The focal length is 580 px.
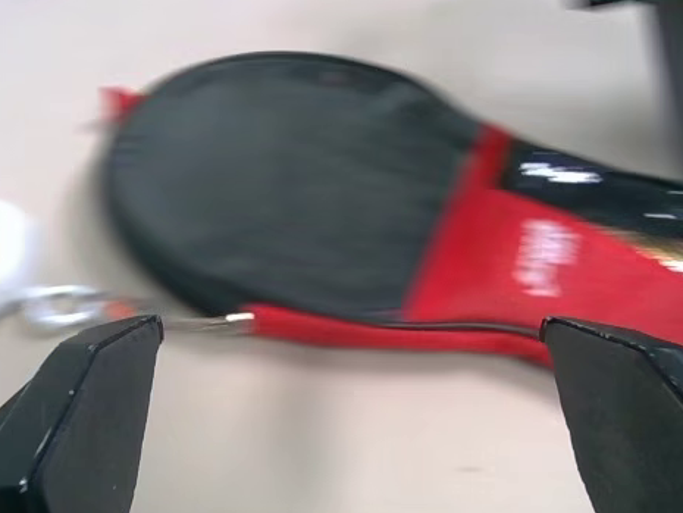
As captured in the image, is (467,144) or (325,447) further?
(467,144)

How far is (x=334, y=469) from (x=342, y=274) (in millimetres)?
70

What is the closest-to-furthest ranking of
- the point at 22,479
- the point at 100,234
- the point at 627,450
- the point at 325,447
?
the point at 22,479 → the point at 627,450 → the point at 325,447 → the point at 100,234

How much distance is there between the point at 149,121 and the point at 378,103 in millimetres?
108

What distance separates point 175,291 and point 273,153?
8.2 cm

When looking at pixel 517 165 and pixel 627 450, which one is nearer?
pixel 627 450

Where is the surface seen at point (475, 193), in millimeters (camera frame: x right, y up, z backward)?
(56, 26, -246)

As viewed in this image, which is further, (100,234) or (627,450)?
(100,234)

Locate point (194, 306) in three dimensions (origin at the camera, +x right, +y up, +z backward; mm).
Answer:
(-52, -18, -203)

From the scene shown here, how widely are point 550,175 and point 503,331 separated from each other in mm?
87

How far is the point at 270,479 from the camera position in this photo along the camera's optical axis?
0.544 feet

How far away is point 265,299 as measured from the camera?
0.197 m

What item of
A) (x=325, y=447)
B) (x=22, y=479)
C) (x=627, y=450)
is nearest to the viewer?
(x=22, y=479)

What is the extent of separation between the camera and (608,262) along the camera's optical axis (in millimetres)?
220

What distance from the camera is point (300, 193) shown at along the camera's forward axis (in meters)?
0.239

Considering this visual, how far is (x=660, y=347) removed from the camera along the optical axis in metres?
0.079

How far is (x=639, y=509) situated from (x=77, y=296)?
189mm

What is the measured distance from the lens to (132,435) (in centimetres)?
8.3

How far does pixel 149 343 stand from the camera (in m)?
0.097

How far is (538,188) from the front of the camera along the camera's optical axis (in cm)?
24.8

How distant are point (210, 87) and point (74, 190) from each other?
0.084 metres

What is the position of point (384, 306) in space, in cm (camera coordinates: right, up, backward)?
(1.5, -1.8, -20.2)

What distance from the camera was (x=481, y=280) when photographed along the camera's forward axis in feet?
0.698
